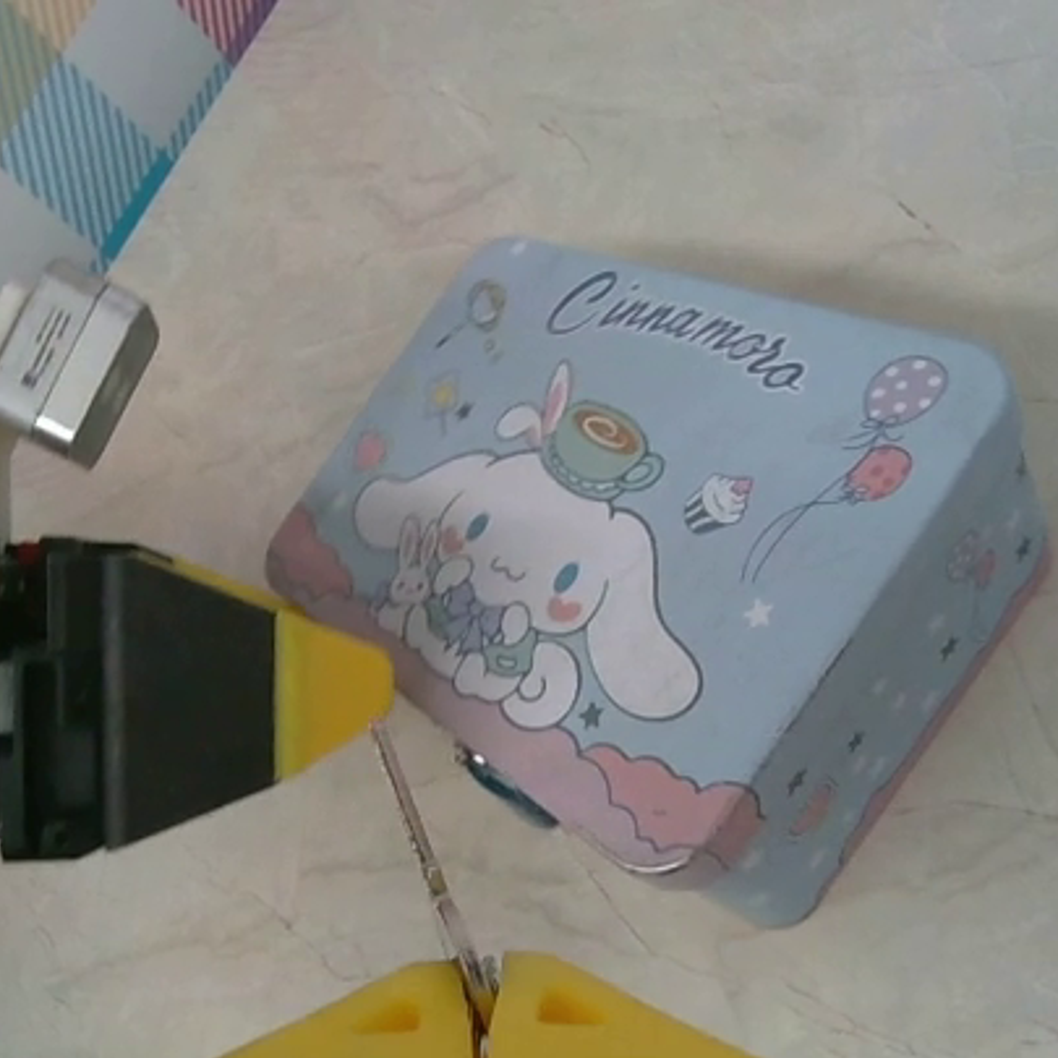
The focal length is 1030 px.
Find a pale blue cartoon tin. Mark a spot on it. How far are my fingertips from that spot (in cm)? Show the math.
Where the fingertips would meet: at (477, 1017), depth ≈ 9.3 cm
Pale blue cartoon tin: at (690, 542), depth ≈ 22.4 cm
Ahead = object depth - fingertip depth = 22.4 - 9.3 = 13.1 cm
Right of the fingertips ≈ 4.9 cm
Down from the fingertips ≈ -5.4 cm
Straight-line distance = √(ahead² + right² + down²) = √(13.1² + 4.9² + (-5.4)²) = 15.0 cm
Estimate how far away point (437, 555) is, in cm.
26.9
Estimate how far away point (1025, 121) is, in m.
0.313
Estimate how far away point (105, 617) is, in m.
0.204
